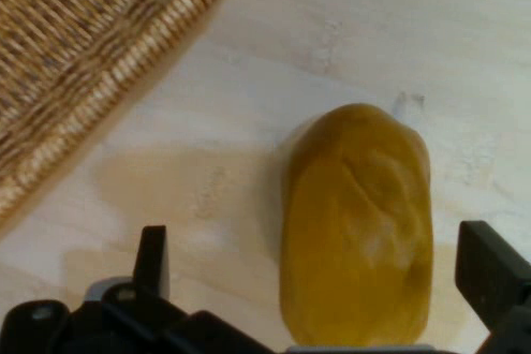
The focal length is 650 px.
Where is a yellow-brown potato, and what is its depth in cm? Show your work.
Location: (357, 222)
Edge pixels: (282, 225), (431, 225)
Size in the image = 431 - 282 = 149 px
Physical size ≈ 4.7 cm
Depth = focal length * physical size / size in the image = 650 * 4.7 / 149 = 20.5 cm
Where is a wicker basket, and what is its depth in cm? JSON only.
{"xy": [6, 68], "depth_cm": 28.3}
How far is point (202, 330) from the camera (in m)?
0.111
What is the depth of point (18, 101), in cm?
28.0
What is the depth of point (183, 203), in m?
0.271
